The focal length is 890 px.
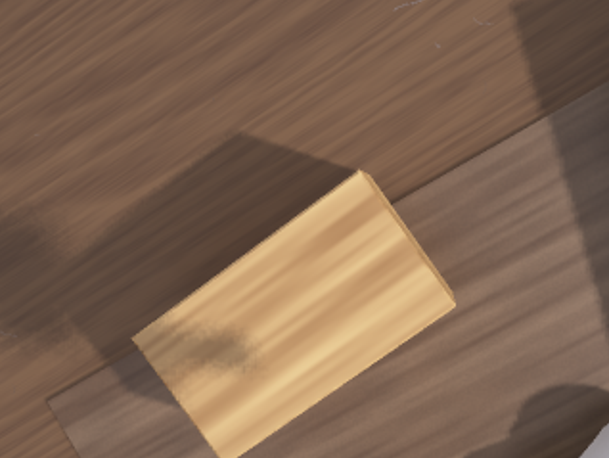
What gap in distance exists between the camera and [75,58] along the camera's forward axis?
0.879 ft

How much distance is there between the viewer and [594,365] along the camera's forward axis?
0.811 ft

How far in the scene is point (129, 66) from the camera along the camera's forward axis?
0.266 meters

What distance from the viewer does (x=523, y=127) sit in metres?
0.250

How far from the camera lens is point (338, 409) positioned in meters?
0.258

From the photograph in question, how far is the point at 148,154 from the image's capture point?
26.6 cm
